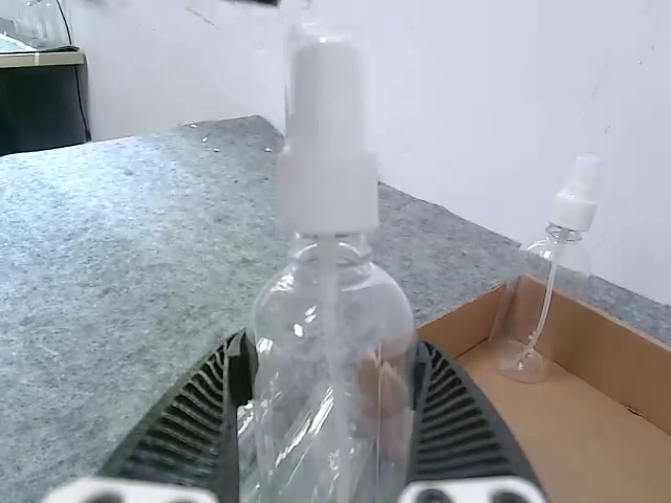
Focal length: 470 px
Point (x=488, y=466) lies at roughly 8 cm from the camera.
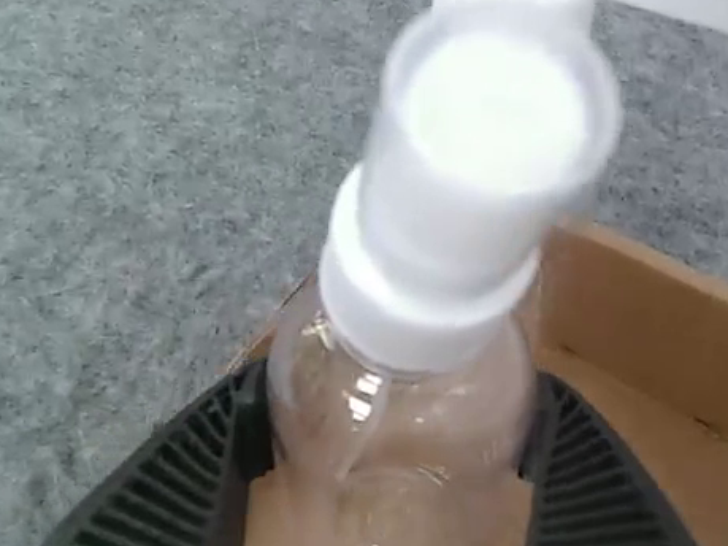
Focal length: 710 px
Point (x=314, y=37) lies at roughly 29 cm from the camera.
